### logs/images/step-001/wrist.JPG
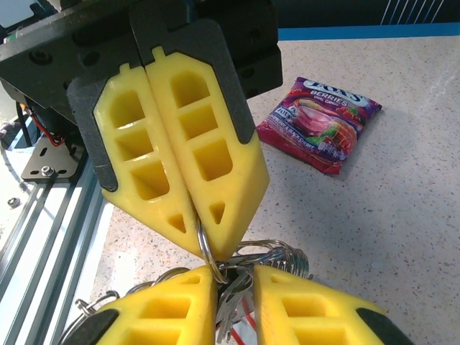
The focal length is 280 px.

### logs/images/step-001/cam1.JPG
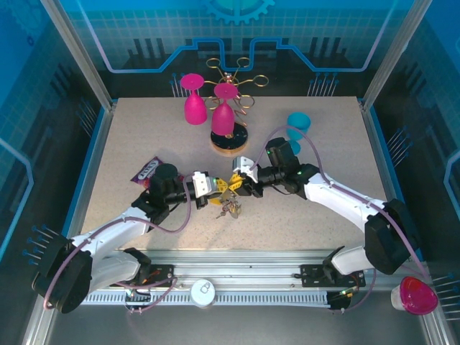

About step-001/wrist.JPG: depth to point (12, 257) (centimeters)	29.1
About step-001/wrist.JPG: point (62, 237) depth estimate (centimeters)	30.6
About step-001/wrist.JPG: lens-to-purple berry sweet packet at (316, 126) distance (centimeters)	37.0
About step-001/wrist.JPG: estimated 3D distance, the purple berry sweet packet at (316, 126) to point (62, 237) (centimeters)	33.1
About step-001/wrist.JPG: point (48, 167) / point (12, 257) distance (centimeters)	11.1
